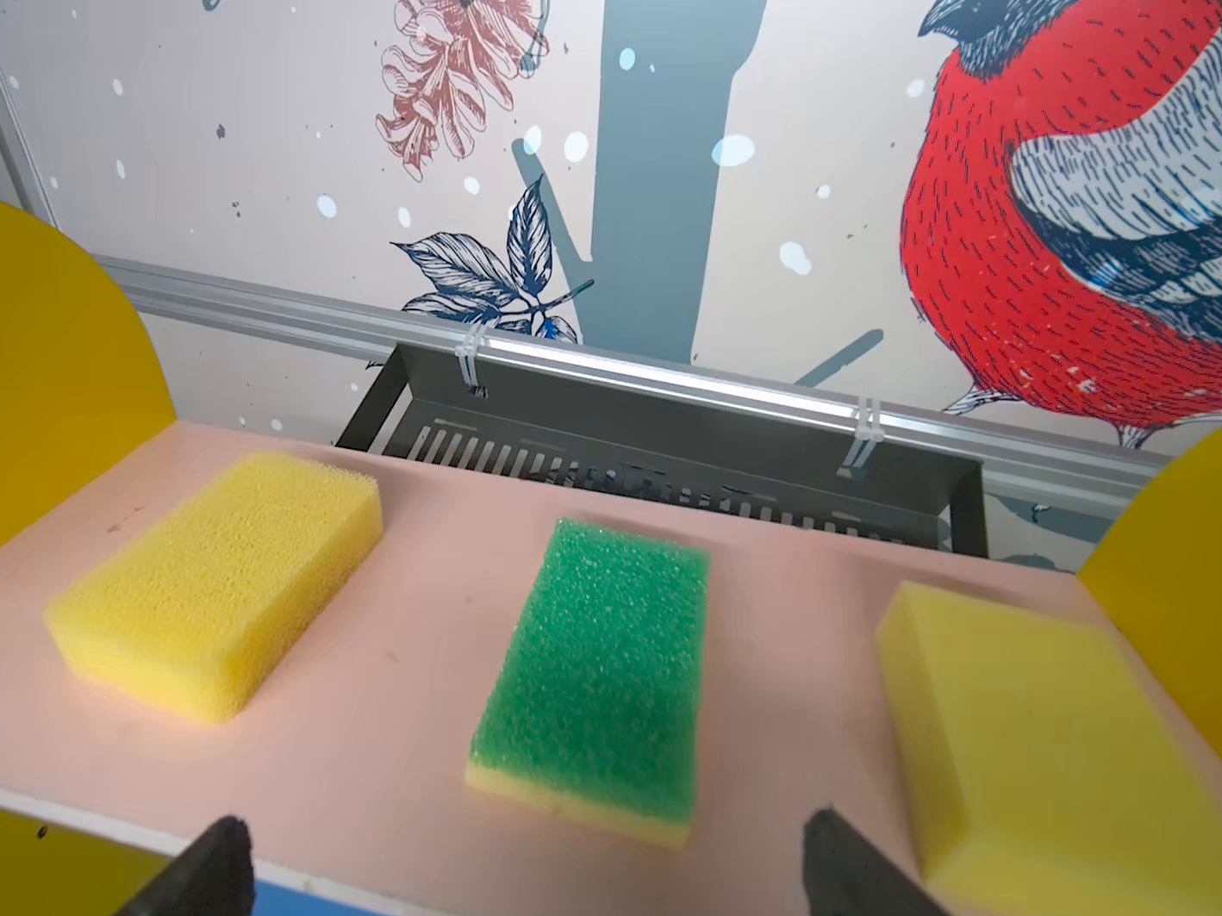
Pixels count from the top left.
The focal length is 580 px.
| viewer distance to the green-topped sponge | 17.7 cm |
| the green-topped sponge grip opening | 6.5 cm |
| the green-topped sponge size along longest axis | 10.9 cm |
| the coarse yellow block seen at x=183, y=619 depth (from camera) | 19.6 cm |
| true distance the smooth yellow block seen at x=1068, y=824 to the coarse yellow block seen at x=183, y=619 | 26.8 cm |
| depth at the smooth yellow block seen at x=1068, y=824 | 15.6 cm |
